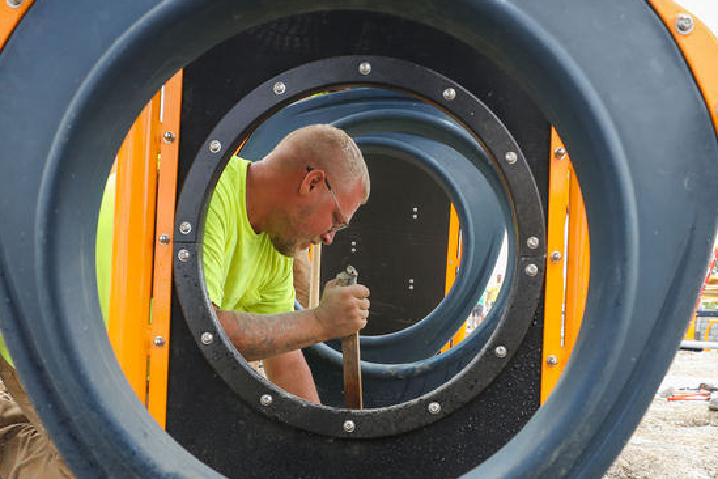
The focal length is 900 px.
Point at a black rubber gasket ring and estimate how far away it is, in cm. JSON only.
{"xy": [505, 177], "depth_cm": 175.4}
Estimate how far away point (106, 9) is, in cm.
113.2
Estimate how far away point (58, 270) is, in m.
1.11
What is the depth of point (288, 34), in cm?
175.5
